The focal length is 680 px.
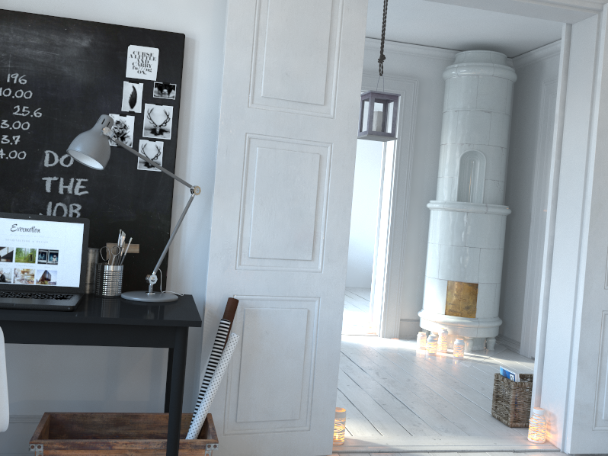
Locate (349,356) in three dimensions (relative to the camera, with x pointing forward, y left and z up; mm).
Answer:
(5511, -370, -1045)

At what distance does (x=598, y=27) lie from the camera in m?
3.51

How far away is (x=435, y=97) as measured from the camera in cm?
654

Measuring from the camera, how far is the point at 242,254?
9.88 ft

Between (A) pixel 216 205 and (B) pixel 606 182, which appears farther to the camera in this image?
(B) pixel 606 182

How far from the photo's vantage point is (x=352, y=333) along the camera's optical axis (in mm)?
6522

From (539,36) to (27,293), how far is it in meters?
4.83

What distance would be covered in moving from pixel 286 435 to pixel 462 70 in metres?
4.08

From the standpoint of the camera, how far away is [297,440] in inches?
124

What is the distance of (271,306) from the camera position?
308 centimetres

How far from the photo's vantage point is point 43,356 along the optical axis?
2.99 meters

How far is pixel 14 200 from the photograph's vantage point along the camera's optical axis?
2.88 m

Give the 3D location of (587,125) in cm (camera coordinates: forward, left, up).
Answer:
(354, -150, 54)

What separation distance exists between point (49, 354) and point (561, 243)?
2.67m

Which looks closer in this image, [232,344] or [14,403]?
[232,344]

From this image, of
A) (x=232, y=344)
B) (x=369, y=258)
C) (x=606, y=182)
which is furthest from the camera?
(x=369, y=258)

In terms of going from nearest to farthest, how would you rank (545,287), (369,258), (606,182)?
(606,182) < (545,287) < (369,258)

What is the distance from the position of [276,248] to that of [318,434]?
902mm

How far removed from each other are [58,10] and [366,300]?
676cm

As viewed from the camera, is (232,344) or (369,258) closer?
(232,344)

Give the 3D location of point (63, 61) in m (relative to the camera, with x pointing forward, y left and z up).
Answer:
(2.90, 1.03, 0.71)

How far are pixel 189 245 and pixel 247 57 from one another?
89 centimetres

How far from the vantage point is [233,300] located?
2.93m
